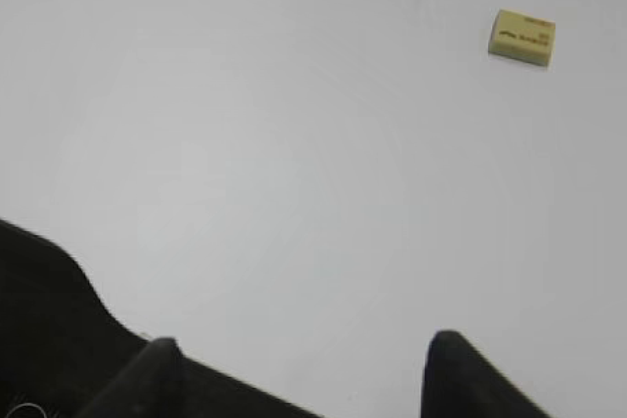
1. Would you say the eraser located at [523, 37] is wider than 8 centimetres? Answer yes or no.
no
